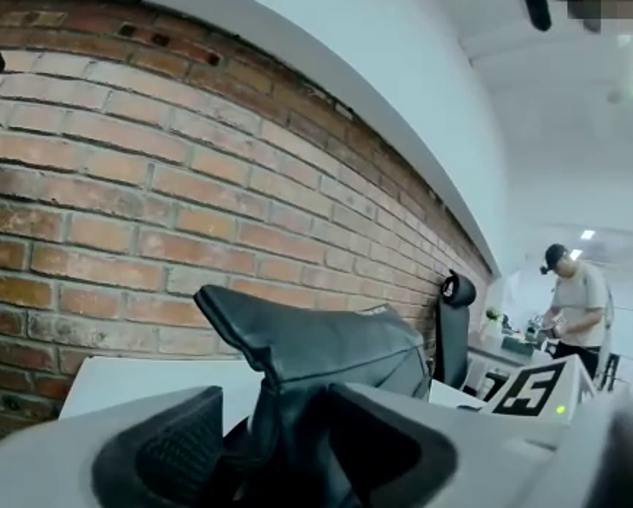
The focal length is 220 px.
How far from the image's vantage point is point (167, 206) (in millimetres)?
332

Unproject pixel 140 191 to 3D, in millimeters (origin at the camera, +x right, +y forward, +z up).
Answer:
(-291, 300, 115)

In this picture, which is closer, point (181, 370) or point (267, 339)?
point (267, 339)

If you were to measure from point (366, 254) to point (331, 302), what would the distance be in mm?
195

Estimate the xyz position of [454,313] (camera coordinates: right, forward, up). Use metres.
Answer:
(0.706, 1.026, -0.279)

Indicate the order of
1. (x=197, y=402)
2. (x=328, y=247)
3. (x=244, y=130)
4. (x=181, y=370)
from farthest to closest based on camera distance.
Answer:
1. (x=328, y=247)
2. (x=244, y=130)
3. (x=181, y=370)
4. (x=197, y=402)

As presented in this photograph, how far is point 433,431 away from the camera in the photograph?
4.8 cm

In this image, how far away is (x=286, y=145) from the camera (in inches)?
19.08

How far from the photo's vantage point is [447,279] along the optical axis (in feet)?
3.765

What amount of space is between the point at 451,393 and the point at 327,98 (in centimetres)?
84.6

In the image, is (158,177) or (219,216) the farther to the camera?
(219,216)

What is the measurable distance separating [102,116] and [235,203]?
298mm

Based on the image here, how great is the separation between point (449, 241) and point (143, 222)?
53.88 inches

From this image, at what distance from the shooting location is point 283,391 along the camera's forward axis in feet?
0.264

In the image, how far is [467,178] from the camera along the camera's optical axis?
2.986 ft

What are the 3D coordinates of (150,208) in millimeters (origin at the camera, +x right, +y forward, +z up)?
(-279, 313, 87)

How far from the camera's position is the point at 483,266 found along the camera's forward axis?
1.930 m

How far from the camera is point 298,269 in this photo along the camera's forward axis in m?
0.522

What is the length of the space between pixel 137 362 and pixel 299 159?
1.807 feet

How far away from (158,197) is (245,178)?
0.174m

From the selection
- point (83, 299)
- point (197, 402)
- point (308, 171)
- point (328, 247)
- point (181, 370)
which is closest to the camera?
point (197, 402)

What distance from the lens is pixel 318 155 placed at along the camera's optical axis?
0.547 meters
